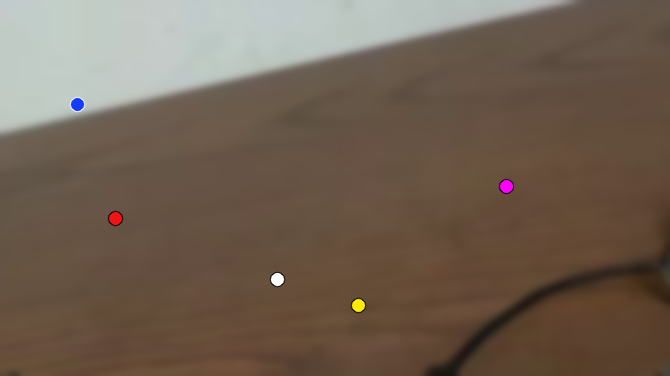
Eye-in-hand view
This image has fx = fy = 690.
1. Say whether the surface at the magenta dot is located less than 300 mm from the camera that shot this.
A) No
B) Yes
A
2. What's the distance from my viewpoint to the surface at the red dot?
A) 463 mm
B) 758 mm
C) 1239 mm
A
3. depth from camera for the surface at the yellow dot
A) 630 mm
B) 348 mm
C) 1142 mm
B
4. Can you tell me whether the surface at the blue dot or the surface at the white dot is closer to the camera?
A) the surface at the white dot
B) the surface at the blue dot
A
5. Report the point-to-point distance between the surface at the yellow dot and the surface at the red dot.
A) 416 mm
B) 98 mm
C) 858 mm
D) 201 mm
D
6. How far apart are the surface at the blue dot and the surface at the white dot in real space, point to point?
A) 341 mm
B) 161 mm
A
